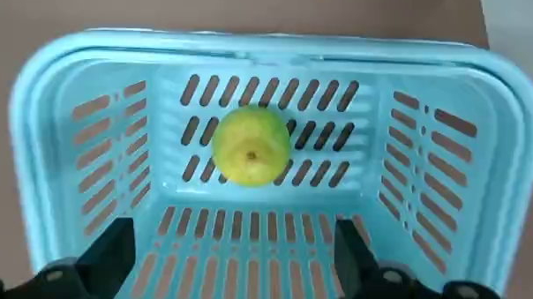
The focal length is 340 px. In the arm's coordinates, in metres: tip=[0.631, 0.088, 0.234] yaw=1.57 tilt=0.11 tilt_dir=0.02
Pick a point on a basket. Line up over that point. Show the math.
Basket: pixel (253, 45)
Spot straight below the gripper: (248, 123)
Gap right in the picture ≈ 0.007 m
Gap up in the picture ≈ 0.078 m
Picture right, in the arm's axes = (cos(yaw), sin(yaw)) = (cos(1.57), sin(1.57)) = (0.001, 1.000)
Picture up, in the arm's axes = (-sin(yaw), cos(yaw)) = (-1.000, 0.001)
Move = gap right · picture right + gap up · picture up = 0.007 · (0.001, 1.000) + 0.078 · (-1.000, 0.001) = (-0.078, 0.007) m
New position = tip + move = (0.631, 0.088) + (-0.078, 0.007) = (0.553, 0.095) m
Distance to move = √((-0.078)² + 0.007²) = 0.078 m
Lined up to begin with (within 0.02 m)? 0.078 ≥ 0.02, so no
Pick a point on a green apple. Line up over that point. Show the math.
Green apple: pixel (251, 145)
Spot straight below the gripper: (248, 123)
Gap right in the picture ≈ 0.002 m
Gap up in the picture ≈ -0.019 m
Picture right, in the arm's axes = (cos(yaw), sin(yaw)) = (cos(1.57), sin(1.57)) = (0.001, 1.000)
Picture up, in the arm's axes = (-sin(yaw), cos(yaw)) = (-1.000, 0.001)
Move = gap right · picture right + gap up · picture up = 0.002 · (0.001, 1.000) + (-0.019) · (-1.000, 0.001) = (0.019, 0.002) m
New position = tip + move = (0.631, 0.088) + (0.019, 0.002) = (0.650, 0.090) m
Distance to move = √(0.019² + 0.002²) = 0.019 m
Lined up to begin with (within 0.02 m)? 0.019 < 0.02, so yes
